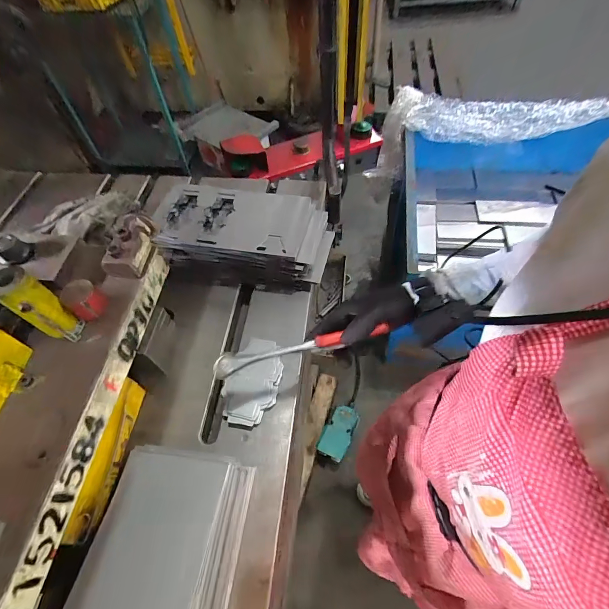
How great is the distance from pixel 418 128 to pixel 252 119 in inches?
57.83

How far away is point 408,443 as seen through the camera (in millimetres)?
448

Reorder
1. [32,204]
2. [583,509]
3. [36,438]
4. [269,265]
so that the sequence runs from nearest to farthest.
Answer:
1. [583,509]
2. [36,438]
3. [269,265]
4. [32,204]

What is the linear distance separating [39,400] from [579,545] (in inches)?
19.27

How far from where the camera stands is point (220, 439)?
48.5 centimetres

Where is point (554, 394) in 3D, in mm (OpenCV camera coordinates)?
(144, 52, 201)

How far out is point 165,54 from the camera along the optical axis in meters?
2.30

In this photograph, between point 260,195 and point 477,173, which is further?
point 477,173

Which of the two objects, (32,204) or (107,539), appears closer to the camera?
(107,539)

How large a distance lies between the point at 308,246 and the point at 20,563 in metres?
0.56

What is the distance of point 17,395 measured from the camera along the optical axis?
15.59 inches

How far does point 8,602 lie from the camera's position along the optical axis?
12.04 inches

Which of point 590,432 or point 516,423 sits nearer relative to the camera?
point 590,432

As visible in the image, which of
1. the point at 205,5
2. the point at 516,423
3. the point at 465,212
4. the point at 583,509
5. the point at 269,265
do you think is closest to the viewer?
the point at 583,509

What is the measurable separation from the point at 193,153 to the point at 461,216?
1947 millimetres

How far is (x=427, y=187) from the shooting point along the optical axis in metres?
1.64

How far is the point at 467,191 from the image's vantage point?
170.0 centimetres

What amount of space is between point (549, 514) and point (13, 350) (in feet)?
1.71

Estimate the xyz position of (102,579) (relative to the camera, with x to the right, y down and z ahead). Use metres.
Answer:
(-0.225, 0.307, 0.389)

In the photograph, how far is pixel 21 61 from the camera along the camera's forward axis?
132.0 centimetres

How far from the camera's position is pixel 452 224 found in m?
1.51

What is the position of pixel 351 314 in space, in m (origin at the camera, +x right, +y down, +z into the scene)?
(0.060, 0.013, 0.445)
